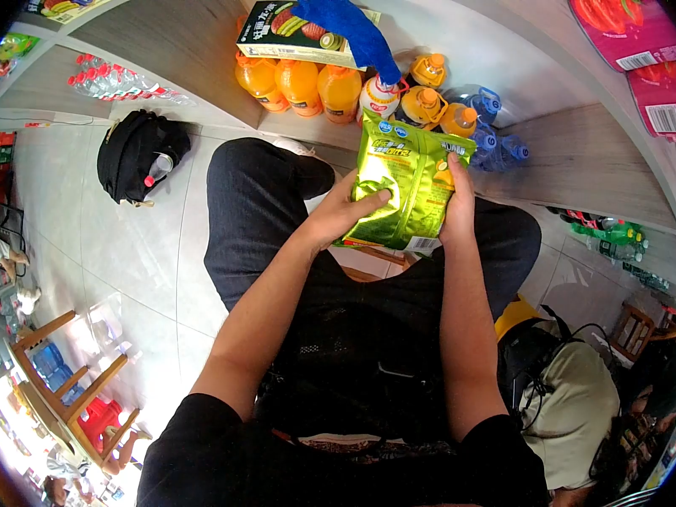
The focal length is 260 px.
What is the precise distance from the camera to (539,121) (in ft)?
1.481

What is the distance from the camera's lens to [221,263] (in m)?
0.360

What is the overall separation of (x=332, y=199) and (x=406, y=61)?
466mm

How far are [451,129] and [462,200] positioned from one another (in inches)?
11.15

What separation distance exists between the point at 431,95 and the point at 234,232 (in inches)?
16.98

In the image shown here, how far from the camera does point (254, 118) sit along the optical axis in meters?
0.662

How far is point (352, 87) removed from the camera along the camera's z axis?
1.490ft

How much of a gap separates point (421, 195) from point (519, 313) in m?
0.805

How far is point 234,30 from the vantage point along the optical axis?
1.111ft

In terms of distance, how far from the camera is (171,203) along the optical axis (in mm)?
825

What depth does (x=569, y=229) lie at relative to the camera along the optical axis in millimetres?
767

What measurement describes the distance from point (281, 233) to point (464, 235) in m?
0.254

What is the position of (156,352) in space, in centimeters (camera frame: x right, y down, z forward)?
(-92.7, 51.4, 101.5)

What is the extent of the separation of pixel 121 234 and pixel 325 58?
3.280 ft

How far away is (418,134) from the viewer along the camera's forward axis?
0.290m

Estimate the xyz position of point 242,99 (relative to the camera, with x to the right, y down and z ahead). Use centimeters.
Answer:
(-24.0, -38.3, 53.3)

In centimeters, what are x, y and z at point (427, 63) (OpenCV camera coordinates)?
(18.5, -39.3, 40.7)

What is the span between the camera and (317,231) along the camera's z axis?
0.323 metres
